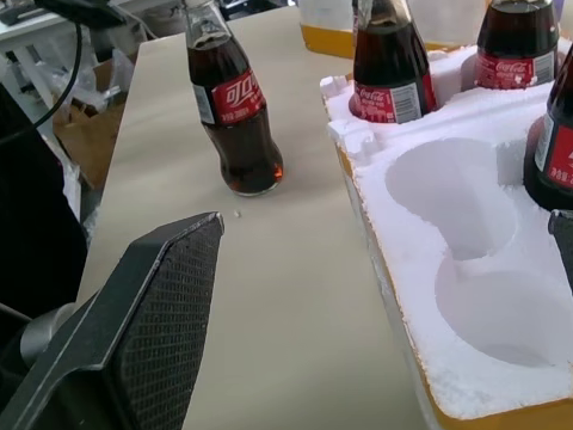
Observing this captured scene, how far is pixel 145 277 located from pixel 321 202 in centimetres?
33.7

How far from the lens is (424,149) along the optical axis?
0.27 metres

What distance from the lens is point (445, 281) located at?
0.650 feet

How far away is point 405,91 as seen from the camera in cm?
28.0

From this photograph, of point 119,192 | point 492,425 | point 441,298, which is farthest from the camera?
point 119,192

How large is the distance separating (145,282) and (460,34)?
47.3 cm

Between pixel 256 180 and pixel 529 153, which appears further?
pixel 256 180

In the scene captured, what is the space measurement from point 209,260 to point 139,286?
0.03 metres

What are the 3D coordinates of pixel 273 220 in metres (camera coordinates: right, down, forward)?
(-0.009, 0.004, 0.398)

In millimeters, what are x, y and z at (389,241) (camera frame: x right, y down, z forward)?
(47, 12, 213)

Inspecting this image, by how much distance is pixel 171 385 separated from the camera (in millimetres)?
73

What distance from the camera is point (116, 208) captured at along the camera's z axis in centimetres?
46.3

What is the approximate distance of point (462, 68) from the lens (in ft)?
1.01

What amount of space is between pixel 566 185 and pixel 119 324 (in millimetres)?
231

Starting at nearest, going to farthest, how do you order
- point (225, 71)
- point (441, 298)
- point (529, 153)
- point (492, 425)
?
point (492, 425)
point (441, 298)
point (529, 153)
point (225, 71)

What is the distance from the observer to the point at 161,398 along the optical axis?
7.0 centimetres

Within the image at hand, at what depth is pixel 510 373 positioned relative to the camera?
151mm

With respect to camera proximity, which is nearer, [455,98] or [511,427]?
[511,427]

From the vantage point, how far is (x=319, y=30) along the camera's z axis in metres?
0.59

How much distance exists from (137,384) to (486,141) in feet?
0.80

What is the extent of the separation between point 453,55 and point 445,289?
0.20 metres

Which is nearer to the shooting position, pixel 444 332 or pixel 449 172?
pixel 444 332

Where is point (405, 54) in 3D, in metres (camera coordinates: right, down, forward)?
(0.071, -0.095, 0.272)
